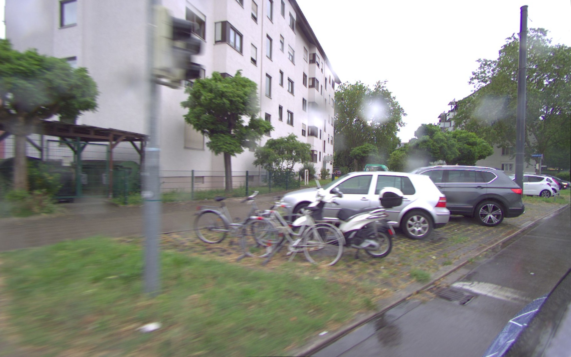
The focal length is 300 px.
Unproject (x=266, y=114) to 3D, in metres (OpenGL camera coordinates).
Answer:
(-1.15, 4.31, -21.71)

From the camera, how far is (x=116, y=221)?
6870 millimetres

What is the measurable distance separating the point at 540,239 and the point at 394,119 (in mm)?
53941

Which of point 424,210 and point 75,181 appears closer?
point 424,210

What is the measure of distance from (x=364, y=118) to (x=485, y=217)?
170 feet

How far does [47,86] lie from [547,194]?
26.1m

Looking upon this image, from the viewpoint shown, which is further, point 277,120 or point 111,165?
point 277,120

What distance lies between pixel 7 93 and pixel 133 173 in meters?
5.04

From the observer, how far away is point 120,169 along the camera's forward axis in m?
9.81

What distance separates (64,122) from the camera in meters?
15.0

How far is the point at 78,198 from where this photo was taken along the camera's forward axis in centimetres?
1114

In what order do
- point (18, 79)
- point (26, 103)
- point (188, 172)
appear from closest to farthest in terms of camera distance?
point (18, 79)
point (26, 103)
point (188, 172)

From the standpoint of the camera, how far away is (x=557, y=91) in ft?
138

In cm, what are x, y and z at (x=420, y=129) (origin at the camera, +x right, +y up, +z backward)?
(1147, 363, -2429)

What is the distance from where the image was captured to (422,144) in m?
22.8

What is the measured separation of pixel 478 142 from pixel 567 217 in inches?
671

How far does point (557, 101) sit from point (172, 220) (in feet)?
163

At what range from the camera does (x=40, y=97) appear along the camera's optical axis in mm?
8836

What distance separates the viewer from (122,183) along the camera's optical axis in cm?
1133

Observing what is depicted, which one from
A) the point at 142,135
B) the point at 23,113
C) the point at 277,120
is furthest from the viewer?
the point at 277,120

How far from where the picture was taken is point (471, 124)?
44038 millimetres

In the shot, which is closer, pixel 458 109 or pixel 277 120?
pixel 277 120

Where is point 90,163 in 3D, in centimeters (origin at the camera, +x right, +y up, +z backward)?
(-761, 45, -1177)
